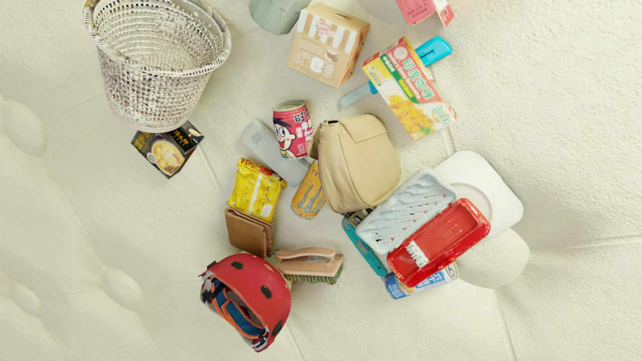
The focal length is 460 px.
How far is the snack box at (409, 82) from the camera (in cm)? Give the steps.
Edge pixels: (382, 51), (435, 132)
Physical size ≈ 15.2 cm
Size in pixels = √((435 - 382)² + (132 - 51)²) = 97 px
Depth = focal length × physical size / size in pixels = 460 × 15.2 / 97 = 72.1 cm
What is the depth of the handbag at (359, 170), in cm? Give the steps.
Edge pixels: (337, 118), (370, 207)
Physical size ≈ 15.2 cm
Size in pixels = √((370 - 337)² + (207 - 118)²) = 95 px
Depth = focal length × physical size / size in pixels = 460 × 15.2 / 95 = 73.6 cm
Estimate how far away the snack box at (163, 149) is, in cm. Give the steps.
Edge pixels: (136, 131), (179, 171)
Physical size ≈ 12.3 cm
Size in pixels = √((179 - 136)² + (171 - 131)²) = 59 px
Depth = focal length × physical size / size in pixels = 460 × 12.3 / 59 = 95.9 cm
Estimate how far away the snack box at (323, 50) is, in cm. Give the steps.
Edge pixels: (338, 10), (311, 78)
Physical size ≈ 11.6 cm
Size in pixels = √((338 - 311)² + (78 - 10)²) = 73 px
Depth = focal length × physical size / size in pixels = 460 × 11.6 / 73 = 73.1 cm
